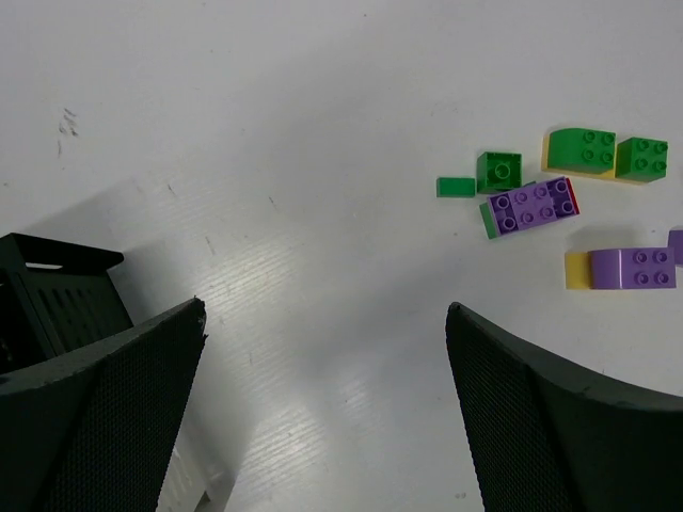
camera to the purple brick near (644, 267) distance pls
Estimated at 315 millimetres.
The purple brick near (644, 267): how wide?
Approximately 30 millimetres.
